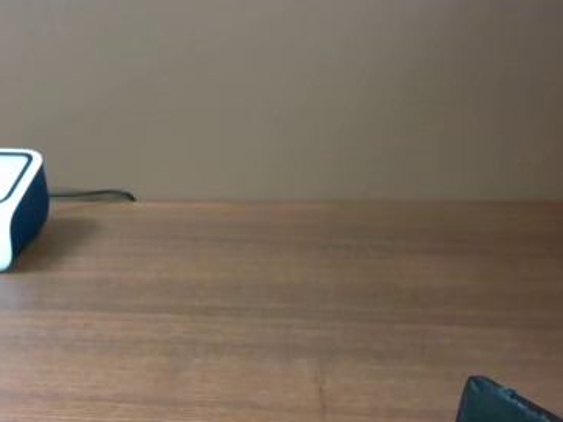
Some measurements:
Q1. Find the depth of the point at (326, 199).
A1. 65.0 cm

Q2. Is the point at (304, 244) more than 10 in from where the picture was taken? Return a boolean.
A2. true

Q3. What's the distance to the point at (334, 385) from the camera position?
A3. 35.7 cm

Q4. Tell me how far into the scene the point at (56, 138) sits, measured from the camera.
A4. 58.6 cm

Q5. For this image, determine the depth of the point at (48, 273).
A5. 46.3 cm

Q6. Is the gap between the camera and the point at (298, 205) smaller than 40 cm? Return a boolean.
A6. false

